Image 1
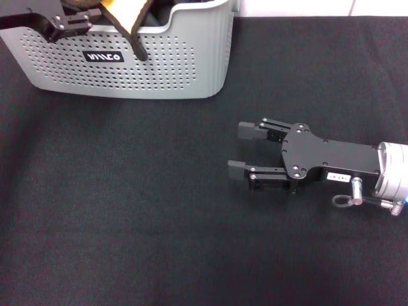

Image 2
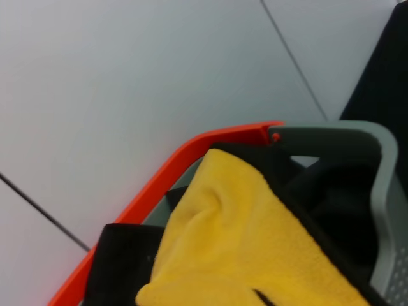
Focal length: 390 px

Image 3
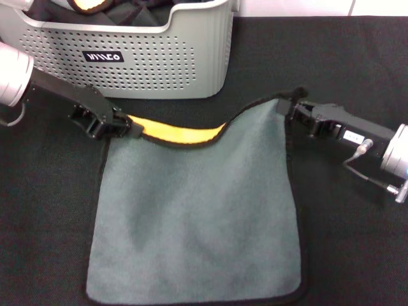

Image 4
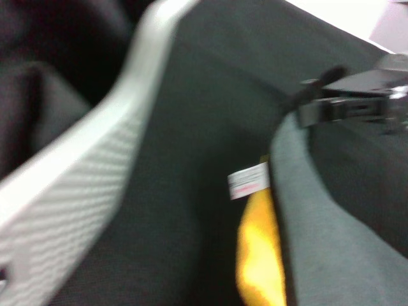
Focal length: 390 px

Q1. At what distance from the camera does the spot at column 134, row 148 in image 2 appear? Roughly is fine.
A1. ~24 centimeters

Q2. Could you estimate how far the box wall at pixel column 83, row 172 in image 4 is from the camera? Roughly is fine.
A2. ~18 centimeters

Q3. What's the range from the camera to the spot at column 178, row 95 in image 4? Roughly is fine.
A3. ~44 centimeters

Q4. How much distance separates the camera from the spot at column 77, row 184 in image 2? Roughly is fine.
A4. ~22 centimeters

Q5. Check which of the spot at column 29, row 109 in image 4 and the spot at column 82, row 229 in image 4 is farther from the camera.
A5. the spot at column 82, row 229 in image 4

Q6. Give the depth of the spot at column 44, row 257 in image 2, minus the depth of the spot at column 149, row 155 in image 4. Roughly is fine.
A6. -16 centimeters

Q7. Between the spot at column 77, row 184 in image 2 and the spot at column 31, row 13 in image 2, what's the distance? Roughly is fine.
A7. ~10 centimeters

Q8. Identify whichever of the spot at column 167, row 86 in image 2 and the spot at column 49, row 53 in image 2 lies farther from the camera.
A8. the spot at column 167, row 86 in image 2

